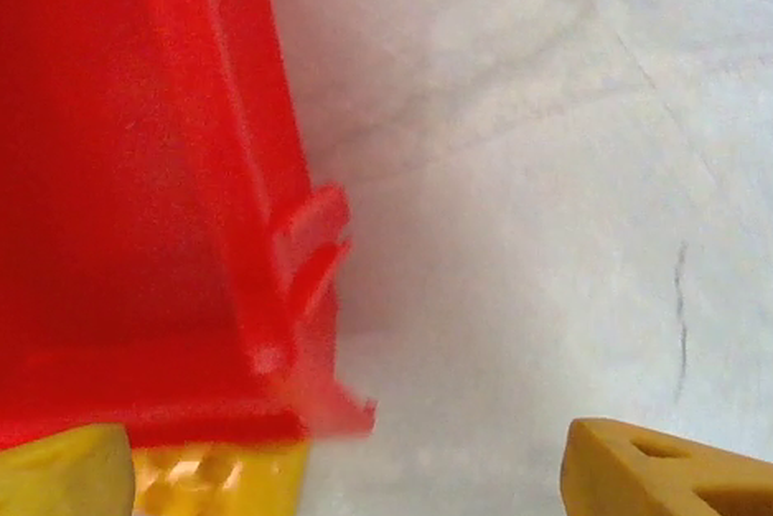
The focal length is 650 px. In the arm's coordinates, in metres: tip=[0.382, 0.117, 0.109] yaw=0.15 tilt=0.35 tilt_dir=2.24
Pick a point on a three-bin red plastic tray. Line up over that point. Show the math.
Three-bin red plastic tray: pixel (73, 226)
Going straight down, the gripper lands at: (403, 280)
Error right in the picture ~ -0.102 m
Error up in the picture ~ 0.014 m
Picture right, in the arm's axes = (cos(yaw), sin(yaw)) = (cos(0.15), sin(0.15)) = (0.989, 0.149)
Picture up, in the arm's axes = (-sin(yaw), cos(yaw)) = (-0.149, 0.989)
Move = error right * picture right + error up * picture up = -0.102 * (0.989, 0.149) + 0.014 * (-0.149, 0.989) = (-0.103, -0.001) m
New position = tip + move = (0.382, 0.117) + (-0.103, -0.001) = (0.279, 0.116) m
Distance to move = sqrt((-0.103)**2 + (-0.001)**2) = 0.103 m
Lined up already (within 0.02 m)? 0.103 >= 0.02, so no
